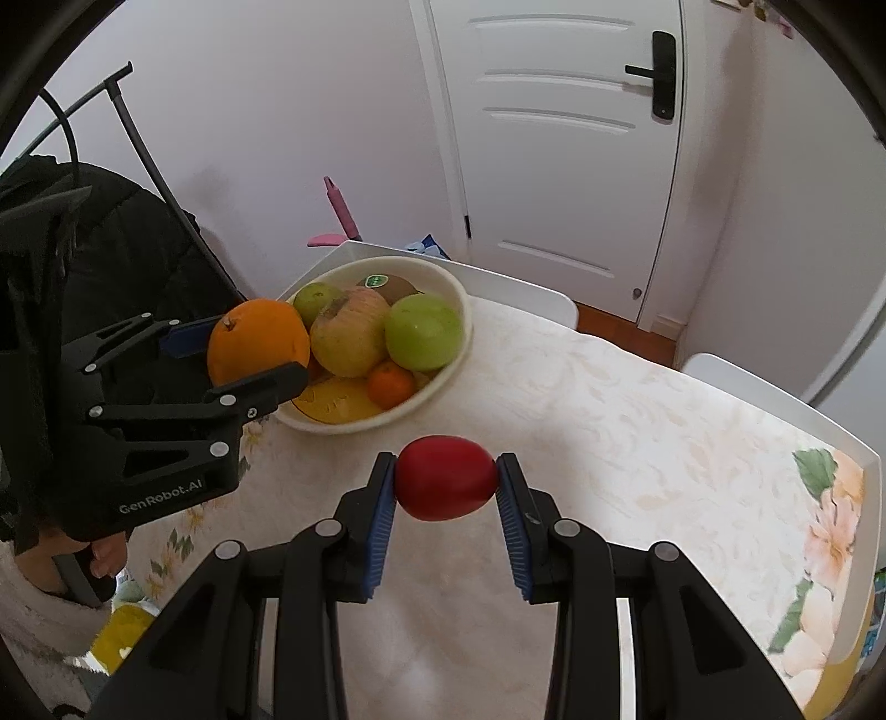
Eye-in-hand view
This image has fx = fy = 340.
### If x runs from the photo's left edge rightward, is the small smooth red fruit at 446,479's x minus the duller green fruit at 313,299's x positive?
Yes.

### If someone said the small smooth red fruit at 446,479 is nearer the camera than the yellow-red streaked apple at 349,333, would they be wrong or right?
Right.

